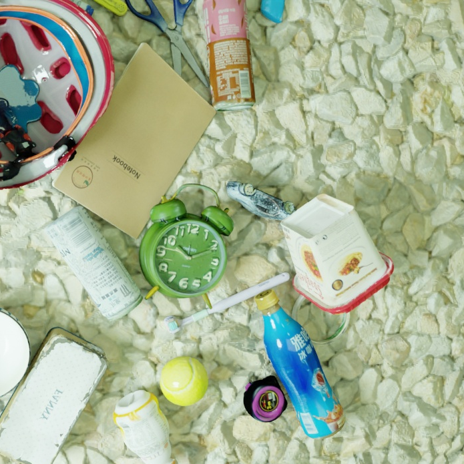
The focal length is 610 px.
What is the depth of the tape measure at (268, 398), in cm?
86.1
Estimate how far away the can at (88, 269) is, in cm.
78.3
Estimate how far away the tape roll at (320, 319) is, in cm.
88.5
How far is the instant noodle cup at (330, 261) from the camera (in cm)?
81.4
